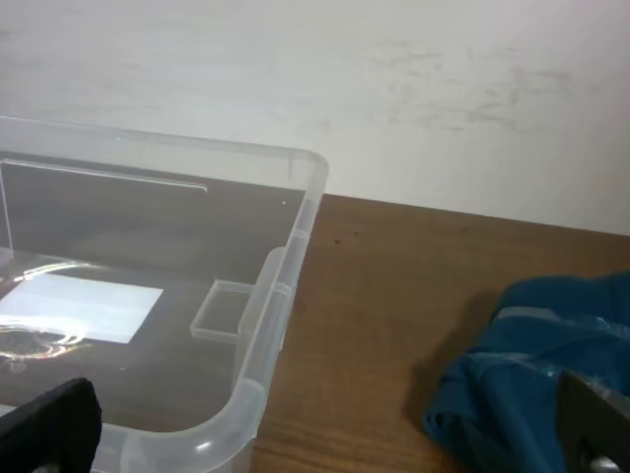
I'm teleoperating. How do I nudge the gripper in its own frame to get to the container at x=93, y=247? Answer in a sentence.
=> It's 20.9 cm left, 10.9 cm down and 30.7 cm forward.
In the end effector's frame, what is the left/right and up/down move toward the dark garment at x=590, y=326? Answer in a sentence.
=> It's 19.6 cm right and 10.9 cm down.
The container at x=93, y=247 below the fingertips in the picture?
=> No.
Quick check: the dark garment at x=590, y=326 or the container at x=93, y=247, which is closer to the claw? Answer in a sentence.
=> That would be the dark garment.
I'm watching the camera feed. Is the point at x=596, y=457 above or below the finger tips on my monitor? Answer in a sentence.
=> The point at x=596, y=457 appears below the finger tips in the image.
